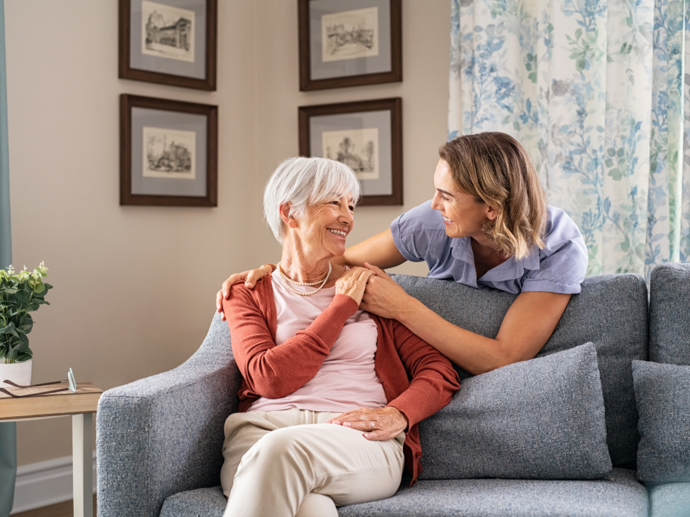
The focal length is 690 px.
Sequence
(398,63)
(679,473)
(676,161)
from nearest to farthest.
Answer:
(679,473) < (676,161) < (398,63)

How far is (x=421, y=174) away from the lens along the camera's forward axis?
303 cm

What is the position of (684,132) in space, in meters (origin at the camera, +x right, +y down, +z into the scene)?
(1.15, -0.43, 2.35)

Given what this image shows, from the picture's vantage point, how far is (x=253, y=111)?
336 cm

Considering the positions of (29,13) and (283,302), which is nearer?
(283,302)

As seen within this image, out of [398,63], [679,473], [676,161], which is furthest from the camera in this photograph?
[398,63]

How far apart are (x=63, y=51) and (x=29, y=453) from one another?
1.56 meters

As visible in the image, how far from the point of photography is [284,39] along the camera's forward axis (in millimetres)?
3305

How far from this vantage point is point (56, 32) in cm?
263

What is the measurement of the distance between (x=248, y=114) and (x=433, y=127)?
0.92 metres

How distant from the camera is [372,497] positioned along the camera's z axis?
1.48 metres

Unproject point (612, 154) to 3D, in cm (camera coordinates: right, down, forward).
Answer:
(97, -38, 251)

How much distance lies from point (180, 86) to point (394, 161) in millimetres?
1002

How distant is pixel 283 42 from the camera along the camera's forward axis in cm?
331

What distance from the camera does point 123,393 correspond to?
1.51m

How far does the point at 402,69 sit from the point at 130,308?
1571 mm

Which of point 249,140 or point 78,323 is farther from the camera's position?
point 249,140

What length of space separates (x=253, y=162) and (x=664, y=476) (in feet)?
7.70

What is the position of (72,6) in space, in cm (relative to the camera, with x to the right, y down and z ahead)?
(-107, -99, 267)

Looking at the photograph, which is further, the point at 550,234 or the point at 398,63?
the point at 398,63

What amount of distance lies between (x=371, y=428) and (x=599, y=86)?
167cm

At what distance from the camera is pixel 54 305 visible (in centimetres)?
263

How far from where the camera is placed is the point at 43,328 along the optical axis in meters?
2.59
